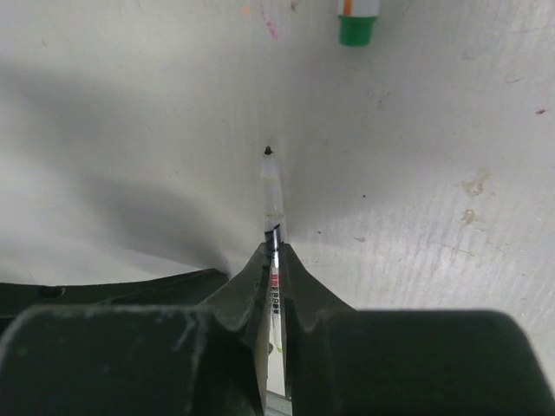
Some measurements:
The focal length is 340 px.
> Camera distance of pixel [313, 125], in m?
Approx. 0.120 meters.
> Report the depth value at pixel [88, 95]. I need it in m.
Approx. 0.149 meters.
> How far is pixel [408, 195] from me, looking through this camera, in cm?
Approx. 12.3 centimeters.
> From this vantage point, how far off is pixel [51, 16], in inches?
Approx. 5.2 inches.
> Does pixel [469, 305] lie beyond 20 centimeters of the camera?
No.
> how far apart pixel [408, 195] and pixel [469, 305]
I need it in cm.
Approx. 6.0 centimeters.
